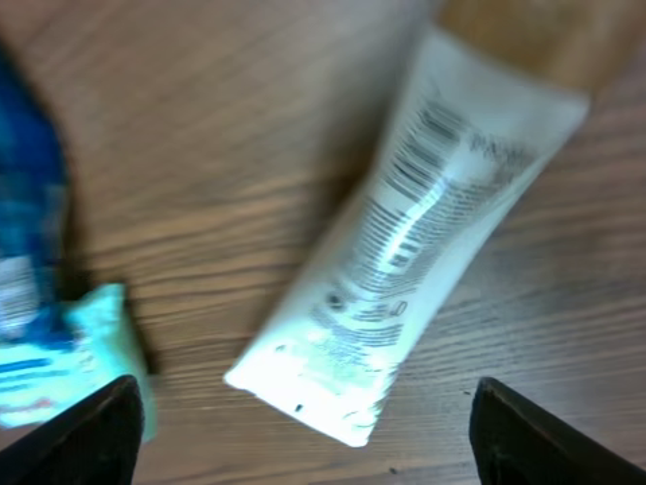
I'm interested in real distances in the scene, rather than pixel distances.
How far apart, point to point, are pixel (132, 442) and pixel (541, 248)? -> 6.0 in or so.
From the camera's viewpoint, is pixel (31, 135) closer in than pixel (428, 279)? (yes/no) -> No.
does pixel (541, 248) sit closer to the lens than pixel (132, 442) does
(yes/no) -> No.
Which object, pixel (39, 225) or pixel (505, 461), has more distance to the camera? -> That's pixel (39, 225).
